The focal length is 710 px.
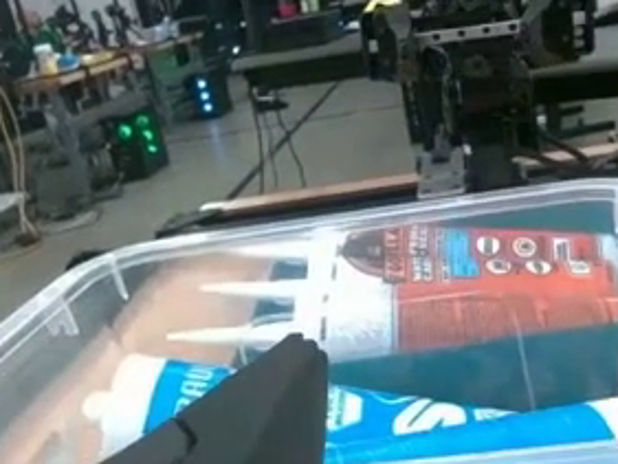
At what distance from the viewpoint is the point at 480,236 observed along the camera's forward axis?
0.293m

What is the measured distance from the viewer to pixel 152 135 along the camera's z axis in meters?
4.928

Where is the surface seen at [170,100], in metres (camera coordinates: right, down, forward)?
(-1.076, -1.054, 5.847)

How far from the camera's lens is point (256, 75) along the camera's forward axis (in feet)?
4.359

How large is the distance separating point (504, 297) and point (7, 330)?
7.46 inches

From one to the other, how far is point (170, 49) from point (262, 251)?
5.665 metres

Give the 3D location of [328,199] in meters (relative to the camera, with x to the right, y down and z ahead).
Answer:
(0.026, -0.038, 0.824)

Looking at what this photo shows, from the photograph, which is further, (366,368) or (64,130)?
(64,130)

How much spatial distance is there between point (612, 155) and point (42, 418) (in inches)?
23.81

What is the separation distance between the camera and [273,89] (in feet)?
4.411

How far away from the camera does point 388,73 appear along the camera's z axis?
0.565 metres

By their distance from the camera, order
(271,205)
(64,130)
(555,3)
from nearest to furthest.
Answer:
(555,3) → (271,205) → (64,130)

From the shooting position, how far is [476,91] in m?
0.694

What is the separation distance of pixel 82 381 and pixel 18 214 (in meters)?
4.273

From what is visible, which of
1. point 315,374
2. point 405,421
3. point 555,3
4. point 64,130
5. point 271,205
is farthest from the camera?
point 64,130

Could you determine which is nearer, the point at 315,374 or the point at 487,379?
the point at 315,374

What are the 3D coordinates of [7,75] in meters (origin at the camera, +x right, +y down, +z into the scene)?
(-1.751, -0.924, 4.432)

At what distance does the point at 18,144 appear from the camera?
4405 mm

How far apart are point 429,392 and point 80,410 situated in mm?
136

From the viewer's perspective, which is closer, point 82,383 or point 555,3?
point 82,383

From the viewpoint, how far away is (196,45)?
5.769 meters

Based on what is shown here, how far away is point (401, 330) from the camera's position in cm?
29.7

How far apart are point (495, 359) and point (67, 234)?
4.069 m
